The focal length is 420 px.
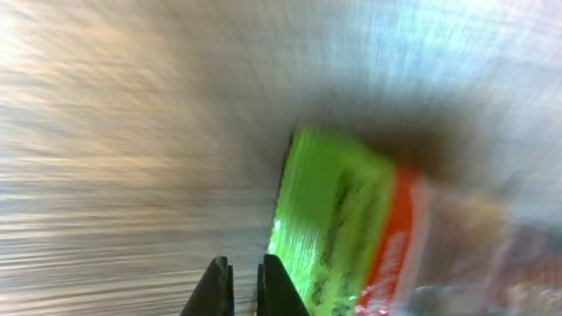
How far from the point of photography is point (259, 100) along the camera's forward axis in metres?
0.102

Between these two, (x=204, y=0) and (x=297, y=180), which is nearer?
(x=204, y=0)

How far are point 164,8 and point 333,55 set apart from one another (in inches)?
1.69

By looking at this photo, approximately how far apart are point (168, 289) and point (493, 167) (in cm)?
11.1

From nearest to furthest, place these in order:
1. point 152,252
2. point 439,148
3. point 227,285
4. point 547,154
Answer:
point 227,285 < point 152,252 < point 439,148 < point 547,154

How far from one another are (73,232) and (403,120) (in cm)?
9.1

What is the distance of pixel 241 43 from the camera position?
0.309 feet

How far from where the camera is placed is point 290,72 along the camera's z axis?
0.335 feet

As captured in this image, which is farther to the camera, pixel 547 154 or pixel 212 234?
pixel 547 154

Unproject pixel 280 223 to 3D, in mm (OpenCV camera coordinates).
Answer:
(0, 17, 115)

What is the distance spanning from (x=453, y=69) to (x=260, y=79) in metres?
0.059

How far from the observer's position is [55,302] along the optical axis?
3.93 inches

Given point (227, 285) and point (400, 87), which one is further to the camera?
point (400, 87)

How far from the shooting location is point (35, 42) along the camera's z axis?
7.7 cm

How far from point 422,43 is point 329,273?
0.066m

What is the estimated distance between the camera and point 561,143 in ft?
0.516

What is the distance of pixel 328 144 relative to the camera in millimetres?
109

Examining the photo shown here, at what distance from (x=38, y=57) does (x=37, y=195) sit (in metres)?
0.030

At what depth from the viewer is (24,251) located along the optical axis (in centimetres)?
9.2

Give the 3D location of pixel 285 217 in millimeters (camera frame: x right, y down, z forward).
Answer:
(1, 16, 113)

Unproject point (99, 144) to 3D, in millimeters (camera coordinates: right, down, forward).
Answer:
(-40, -3, 90)

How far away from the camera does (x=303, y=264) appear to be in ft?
0.367

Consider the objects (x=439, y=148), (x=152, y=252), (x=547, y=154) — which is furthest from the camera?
(x=547, y=154)
